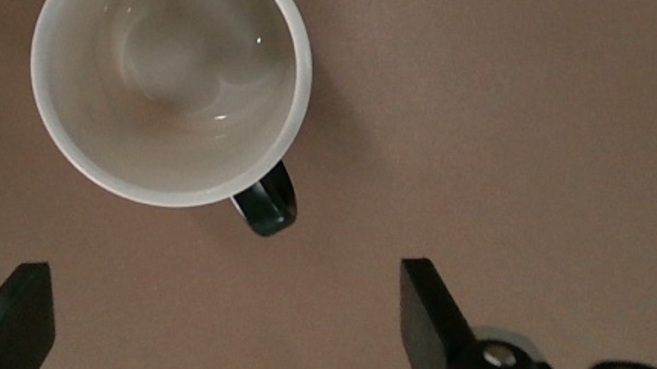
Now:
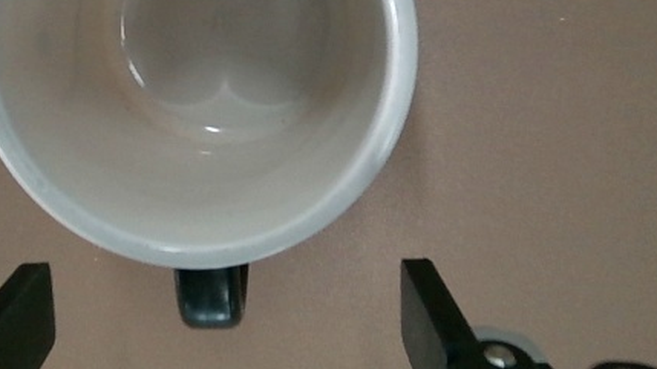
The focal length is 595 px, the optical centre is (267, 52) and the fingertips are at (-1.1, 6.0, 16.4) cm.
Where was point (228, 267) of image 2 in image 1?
[258, 181]
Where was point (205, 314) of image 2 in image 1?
[270, 222]
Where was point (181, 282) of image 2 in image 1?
[241, 207]
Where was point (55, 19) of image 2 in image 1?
[90, 93]
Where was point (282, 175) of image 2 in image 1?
[272, 116]
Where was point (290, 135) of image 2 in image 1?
[278, 92]
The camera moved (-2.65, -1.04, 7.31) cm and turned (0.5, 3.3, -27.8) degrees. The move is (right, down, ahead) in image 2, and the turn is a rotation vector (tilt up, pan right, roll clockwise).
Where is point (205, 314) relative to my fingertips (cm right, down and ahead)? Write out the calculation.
Match in image 1: (270, 222)
Lens distortion: small
Without the rotation = (270, 222) rotated by (-0.5, -3.3, 27.8) degrees = (155, 202)
Disparity in y = 202 − 314 = -112 px
Pixels from centre = 202 − 52 = 150 px
Depth = (focal length × move down − pixels from centre × move ahead) / disparity = (595 × (-1.04) − 150 × 7.31) / (-112) = (-618.8 − 1096.5) / (-112) = -1715.3 / (-112) = 15.3 cm
Right of the camera = (x − centre x) × depth / focal length = (205 − 267) × 15.3 / 595 = -1.6 cm
Down from the camera = (y − centre y) × depth / focal length = (314 − 52) × 15.3 / 595 = 6.7 cm
Offset = (right, down, depth) − fingertips = (-1.6, 6.7, 15.3) − (-1.1, 6.0, 16.4) = (-0.5, 0.7, -1.1) cm
Between the fingers? yes
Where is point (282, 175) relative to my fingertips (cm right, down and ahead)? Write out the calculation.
Match in image 1: (272, 116)
Lens distortion: small
Without the rotation = (272, 116) rotated by (-0.5, -3.3, 27.8) degrees = (207, 108)
Disparity in x = 207 − 282 = -75 px
Pixels from centre = 207 − 267 = -60 px
Depth = (focal length × move right − pixels from centre × move ahead) / disparity = (595 × (-2.65) − (-60) × 7.31) / (-75) = (-1576.75 − (-438.6)) / (-75) = -1138.15 / (-75) = 15.2 cm
Right of the camera = (x − centre x) × depth / focal length = (282 − 267) × 15.2 / 595 = 0.4 cm
Down from the camera = (y − centre y) × depth / focal length = (175 − 52) × 15.2 / 595 = 3.1 cm
Offset = (right, down, depth) − fingertips = (0.4, 3.1, 15.2) − (-1.1, 6.0, 16.4) = (1.5, -2.9, -1.2) cm
Between the fingers? no
